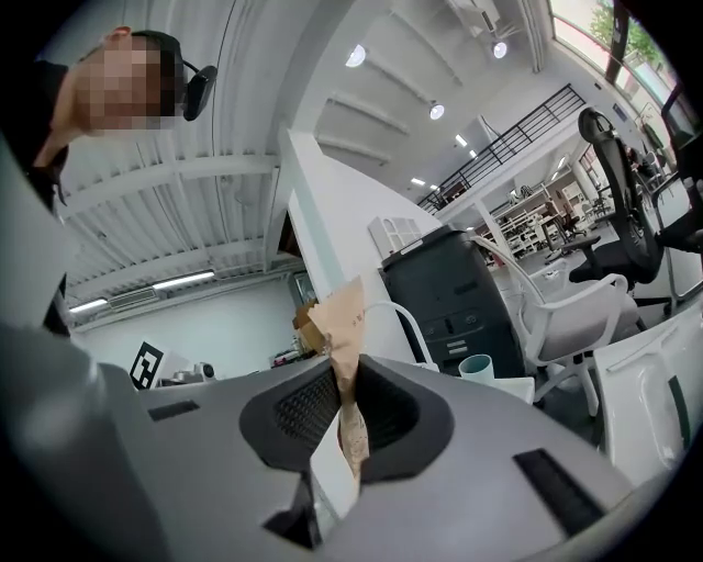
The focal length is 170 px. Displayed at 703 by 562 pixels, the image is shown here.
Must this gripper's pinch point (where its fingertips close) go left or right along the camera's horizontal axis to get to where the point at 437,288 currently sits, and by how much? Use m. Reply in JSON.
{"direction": "right", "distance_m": 0.446}

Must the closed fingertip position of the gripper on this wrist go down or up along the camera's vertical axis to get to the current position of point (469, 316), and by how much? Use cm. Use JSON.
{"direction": "down", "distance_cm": 14.7}

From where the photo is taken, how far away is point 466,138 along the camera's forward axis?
3.71 meters

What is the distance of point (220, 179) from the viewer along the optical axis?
1.40 metres

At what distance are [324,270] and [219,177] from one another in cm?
169.0

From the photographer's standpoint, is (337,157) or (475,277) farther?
(337,157)

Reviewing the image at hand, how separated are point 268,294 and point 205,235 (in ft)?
7.08

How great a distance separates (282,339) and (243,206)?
9.885 ft

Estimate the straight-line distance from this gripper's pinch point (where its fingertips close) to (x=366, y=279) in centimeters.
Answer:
80.7

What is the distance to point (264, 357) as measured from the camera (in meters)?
3.37

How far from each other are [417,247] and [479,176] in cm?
545.2

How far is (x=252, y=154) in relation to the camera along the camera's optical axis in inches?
52.61

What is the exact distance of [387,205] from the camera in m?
2.80

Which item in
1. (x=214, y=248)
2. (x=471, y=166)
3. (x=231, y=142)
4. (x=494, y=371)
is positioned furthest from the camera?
(x=471, y=166)

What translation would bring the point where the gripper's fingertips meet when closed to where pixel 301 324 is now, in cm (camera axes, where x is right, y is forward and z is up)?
(-58.0, 172.3, -50.2)

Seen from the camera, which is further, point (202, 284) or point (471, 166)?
point (471, 166)

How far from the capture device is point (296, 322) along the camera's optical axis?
6.735 feet

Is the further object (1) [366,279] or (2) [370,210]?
(2) [370,210]

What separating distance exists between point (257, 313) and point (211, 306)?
115.9 centimetres

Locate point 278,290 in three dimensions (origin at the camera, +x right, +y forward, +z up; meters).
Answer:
(-1.882, 4.013, -0.359)

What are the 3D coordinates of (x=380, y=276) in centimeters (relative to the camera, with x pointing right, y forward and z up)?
(16.5, 97.1, 0.1)

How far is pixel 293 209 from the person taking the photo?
2.02 meters

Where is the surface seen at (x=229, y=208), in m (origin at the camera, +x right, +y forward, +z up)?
(-1.655, 1.840, 0.915)

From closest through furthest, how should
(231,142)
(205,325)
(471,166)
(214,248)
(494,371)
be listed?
(494,371) → (231,142) → (214,248) → (205,325) → (471,166)

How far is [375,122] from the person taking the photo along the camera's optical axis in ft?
12.94

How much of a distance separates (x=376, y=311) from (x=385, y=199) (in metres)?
2.60

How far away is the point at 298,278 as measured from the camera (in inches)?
103.42
